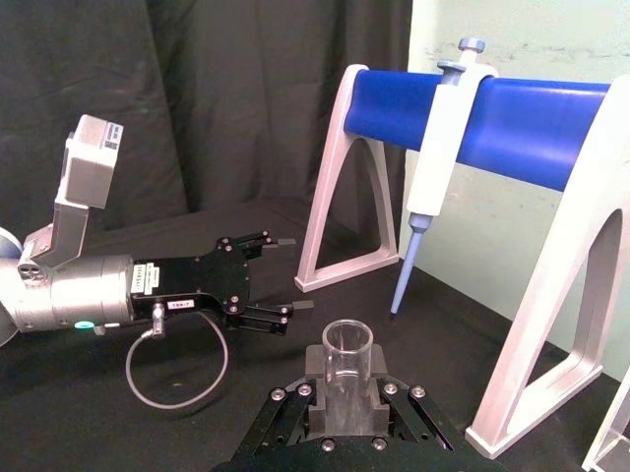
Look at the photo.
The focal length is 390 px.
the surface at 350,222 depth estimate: 93.5 cm
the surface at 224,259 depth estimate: 35.1 cm
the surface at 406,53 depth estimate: 76.7 cm
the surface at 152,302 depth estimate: 31.3 cm
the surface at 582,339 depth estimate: 35.5 cm
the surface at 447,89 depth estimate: 29.2 cm
